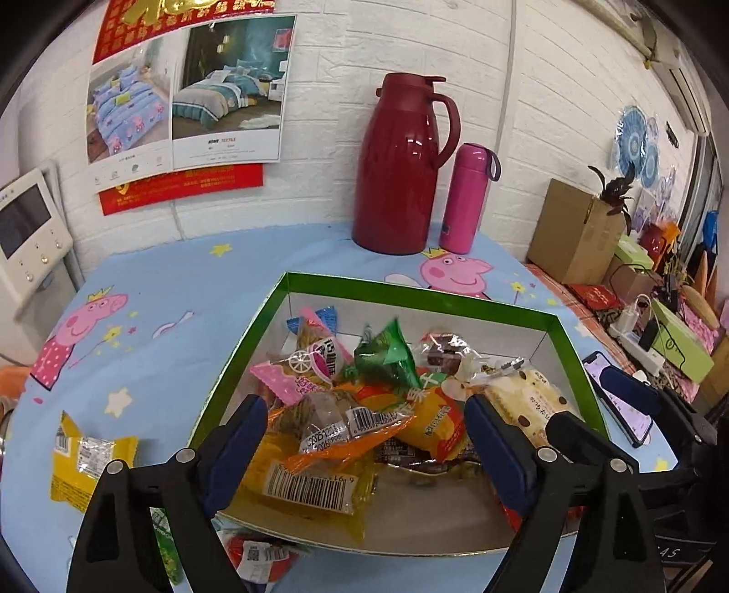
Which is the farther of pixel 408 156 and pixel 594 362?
pixel 408 156

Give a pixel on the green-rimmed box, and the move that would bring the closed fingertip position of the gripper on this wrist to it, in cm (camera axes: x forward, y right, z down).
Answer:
(410, 294), offset (11.9, 4.1, -5.8)

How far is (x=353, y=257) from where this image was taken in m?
0.424

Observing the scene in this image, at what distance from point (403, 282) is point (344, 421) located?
0.914 ft

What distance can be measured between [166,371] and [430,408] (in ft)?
0.823

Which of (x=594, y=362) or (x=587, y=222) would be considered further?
(x=587, y=222)

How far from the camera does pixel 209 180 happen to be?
0.388m

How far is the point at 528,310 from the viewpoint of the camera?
0.786 feet

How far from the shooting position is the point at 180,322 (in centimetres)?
28.4

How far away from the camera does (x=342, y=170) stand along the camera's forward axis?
1.507 ft

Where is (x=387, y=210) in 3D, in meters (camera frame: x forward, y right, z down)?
(0.408, 0.033, -0.171)

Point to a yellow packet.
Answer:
(87, 461)

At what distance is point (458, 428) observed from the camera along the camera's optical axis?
0.155 metres

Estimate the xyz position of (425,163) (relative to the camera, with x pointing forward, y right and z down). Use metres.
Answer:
(0.365, 0.090, -0.234)

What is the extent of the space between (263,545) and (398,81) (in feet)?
1.671

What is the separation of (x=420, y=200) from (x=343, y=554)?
0.445 meters

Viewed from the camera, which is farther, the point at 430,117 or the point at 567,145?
the point at 567,145

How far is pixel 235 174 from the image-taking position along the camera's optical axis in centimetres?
39.7

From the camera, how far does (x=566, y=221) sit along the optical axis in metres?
0.537
